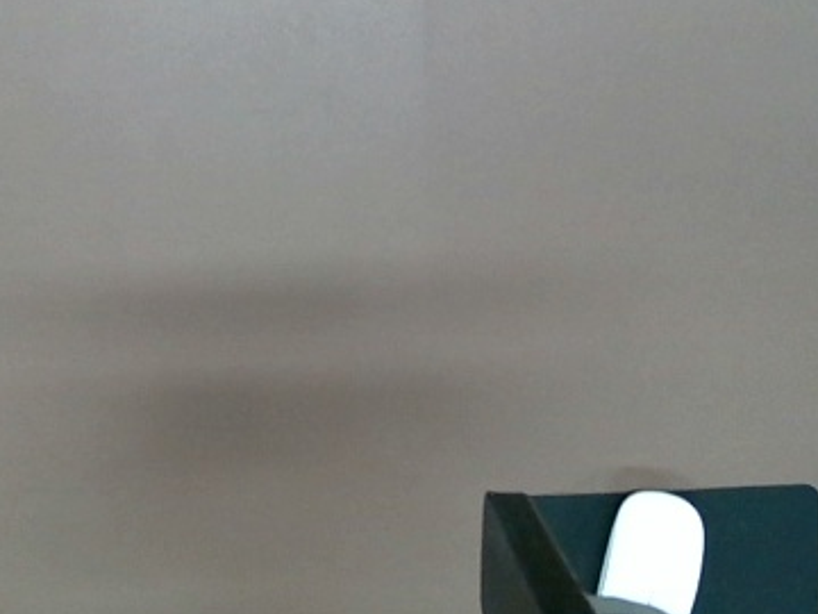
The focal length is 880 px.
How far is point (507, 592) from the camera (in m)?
0.132
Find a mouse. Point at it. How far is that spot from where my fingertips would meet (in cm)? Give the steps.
Where the fingertips would meet: at (224, 511), depth: about 16.4 cm
Mouse: at (653, 544), depth: about 53.9 cm
Ahead = object depth - fingertip depth = 53.9 - 16.4 = 37.5 cm
Right of the fingertips: about 24.1 cm
Down from the fingertips: about 16.4 cm
Total distance = sqrt(ahead^2 + right^2 + down^2) = sqrt(37.5^2 + 24.1^2 + 16.4^2) = 47.5 cm
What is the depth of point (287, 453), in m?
0.568
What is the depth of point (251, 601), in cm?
57.8
